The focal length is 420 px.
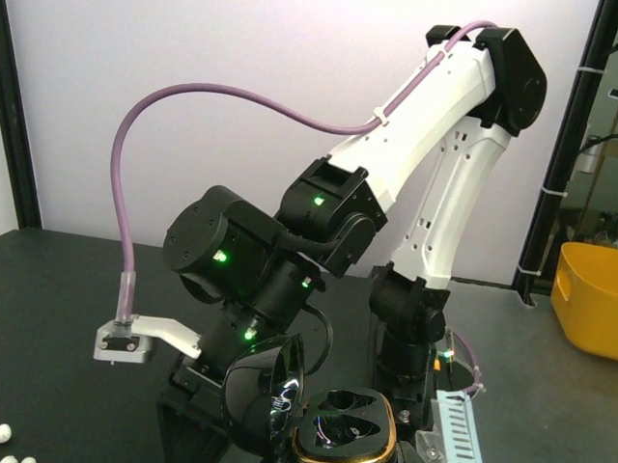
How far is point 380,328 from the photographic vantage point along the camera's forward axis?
2.092 ft

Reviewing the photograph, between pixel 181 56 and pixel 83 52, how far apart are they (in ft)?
0.596

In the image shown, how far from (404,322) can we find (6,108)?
2.695 ft

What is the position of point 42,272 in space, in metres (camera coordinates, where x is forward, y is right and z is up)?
(0.723, -0.434, -0.068)

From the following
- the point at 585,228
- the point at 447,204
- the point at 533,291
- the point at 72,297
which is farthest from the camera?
the point at 585,228

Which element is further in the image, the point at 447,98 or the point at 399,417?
the point at 399,417

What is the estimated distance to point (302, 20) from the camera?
0.704m

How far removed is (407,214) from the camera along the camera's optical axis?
0.793 metres

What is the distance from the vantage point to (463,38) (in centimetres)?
40.1

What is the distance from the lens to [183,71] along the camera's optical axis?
2.519 ft

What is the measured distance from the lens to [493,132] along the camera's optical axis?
0.421 metres

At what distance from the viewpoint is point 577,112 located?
65.9cm

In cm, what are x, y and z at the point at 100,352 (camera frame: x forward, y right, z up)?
(32.1, -15.3, -9.0)

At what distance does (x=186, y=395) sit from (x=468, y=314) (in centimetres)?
53.9

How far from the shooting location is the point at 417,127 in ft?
1.194

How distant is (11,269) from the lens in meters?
0.723

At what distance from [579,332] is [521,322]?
93mm

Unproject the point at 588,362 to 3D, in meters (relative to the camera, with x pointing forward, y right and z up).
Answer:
(0.600, 0.426, -0.199)

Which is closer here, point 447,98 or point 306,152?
point 447,98

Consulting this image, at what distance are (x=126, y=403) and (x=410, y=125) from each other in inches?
16.56

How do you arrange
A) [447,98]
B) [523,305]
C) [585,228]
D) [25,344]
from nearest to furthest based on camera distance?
[447,98], [25,344], [523,305], [585,228]

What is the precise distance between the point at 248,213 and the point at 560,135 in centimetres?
62.9

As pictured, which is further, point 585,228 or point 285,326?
point 585,228
